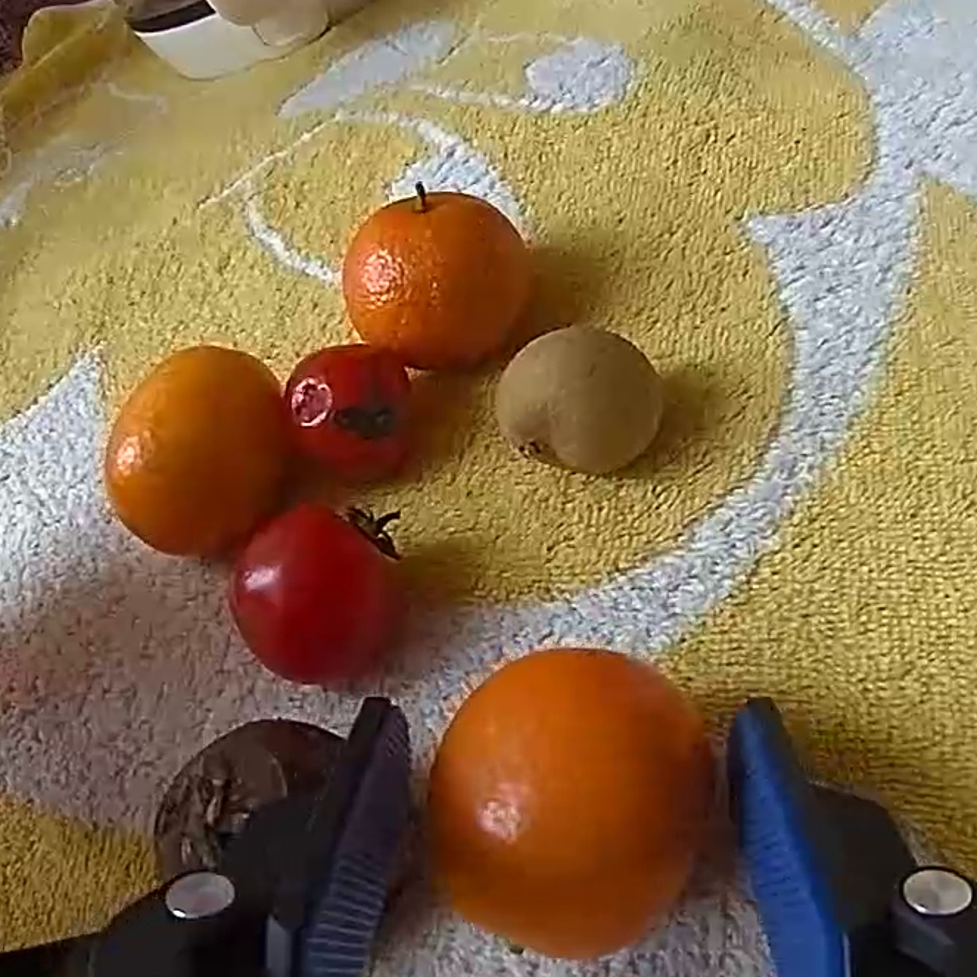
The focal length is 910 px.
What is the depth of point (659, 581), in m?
0.152
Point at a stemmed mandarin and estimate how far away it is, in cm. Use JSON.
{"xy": [435, 280], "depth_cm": 17.5}
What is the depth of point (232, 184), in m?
0.269
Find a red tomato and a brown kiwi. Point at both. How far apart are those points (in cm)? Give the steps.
Red tomato: pixel (314, 594), depth ≈ 14.4 cm
Brown kiwi: pixel (579, 398), depth ≈ 15.4 cm
Difference across the image ≈ 5.4 cm
Depth difference = 15.4 - 14.4 = 1.0 cm
Straight-line distance = √(difference across the image² + depth difference²) = √(5.4² + 1.0²) = 5.5 cm
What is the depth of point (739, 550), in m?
0.151
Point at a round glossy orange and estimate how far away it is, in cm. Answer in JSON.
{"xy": [572, 800], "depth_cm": 10.2}
